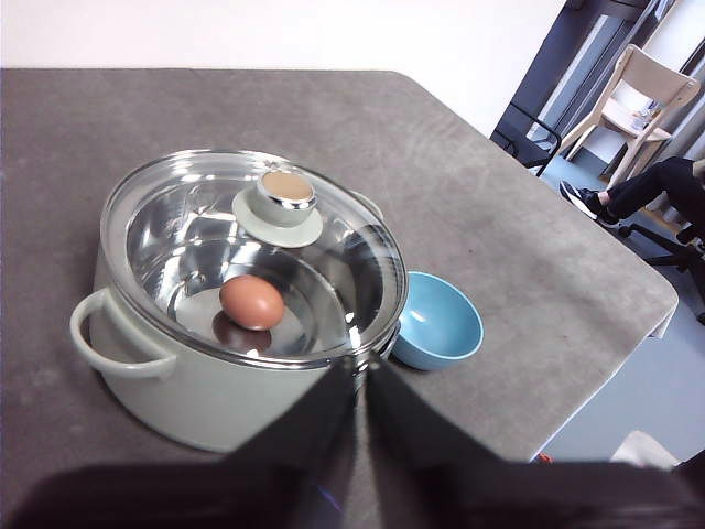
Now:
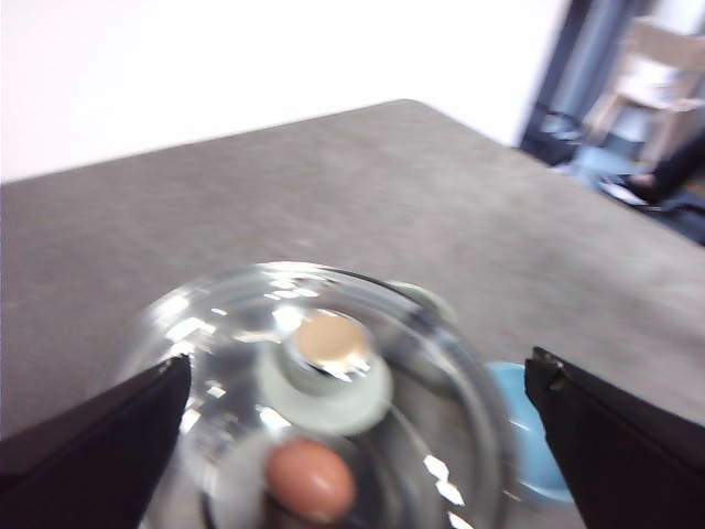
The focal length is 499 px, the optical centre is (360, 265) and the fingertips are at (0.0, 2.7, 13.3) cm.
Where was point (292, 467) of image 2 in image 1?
[243, 292]
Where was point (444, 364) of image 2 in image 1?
[363, 235]
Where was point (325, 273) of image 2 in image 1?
[292, 165]
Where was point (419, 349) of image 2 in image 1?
[349, 232]
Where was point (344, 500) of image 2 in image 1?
[275, 320]
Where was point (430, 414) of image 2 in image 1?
[346, 278]
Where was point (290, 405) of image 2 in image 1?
[250, 225]
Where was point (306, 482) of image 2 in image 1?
[251, 302]
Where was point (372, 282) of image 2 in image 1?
[327, 181]
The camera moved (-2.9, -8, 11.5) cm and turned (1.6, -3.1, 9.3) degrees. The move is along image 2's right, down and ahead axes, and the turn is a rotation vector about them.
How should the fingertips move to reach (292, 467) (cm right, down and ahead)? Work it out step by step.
Same point in image 1: (243, 292)
Lens distortion: small
With the camera's turn undone = (243, 292) rotated by (-1.6, 3.1, -9.3) degrees = (278, 322)
Disparity in y = 322 - 467 = -145 px
Pixels from centre = 322 - 265 = 57 px
Depth = (focal length * move down - pixels from centre * move ahead) / disparity = (499 * (-8) - 57 * 11.5) / (-145) = (-3992 - 655.5) / (-145) = -4647.5 / (-145) = 32.1 cm
Right of the camera = (x - centre x) * depth / focal length = (292 - 360) * 32.1 / 499 = -4.4 cm
Down from the camera = (y - centre y) * depth / focal length = (467 - 265) * 32.1 / 499 = 13.0 cm
From the fingertips = (right, down, depth) - fingertips = (-4.4, 13.0, 32.1) - (0.0, 2.7, 13.3) = (-4.4, 10.3, 18.8) cm
Between the fingers? no
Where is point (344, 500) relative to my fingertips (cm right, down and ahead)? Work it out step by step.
Same point in image 1: (275, 320)
Lens distortion: small
With the camera's turn undone = (275, 320) rotated by (-1.6, 3.1, -9.3) degrees = (313, 344)
Disparity in y = 344 - 500 = -156 px
Pixels from centre = 344 - 265 = 79 px
Depth = (focal length * move down - pixels from centre * move ahead) / disparity = (499 * (-8) - 79 * 11.5) / (-156) = (-3992 - 908.5) / (-156) = -4900.5 / (-156) = 31.4 cm
Right of the camera = (x - centre x) * depth / focal length = (344 - 360) * 31.4 / 499 = -1.0 cm
Down from the camera = (y - centre y) * depth / focal length = (500 - 265) * 31.4 / 499 = 14.8 cm
From the fingertips = (right, down, depth) - fingertips = (-1.0, 14.8, 31.4) - (0.0, 2.7, 13.3) = (-1.0, 12.1, 18.1) cm
Between the fingers? no
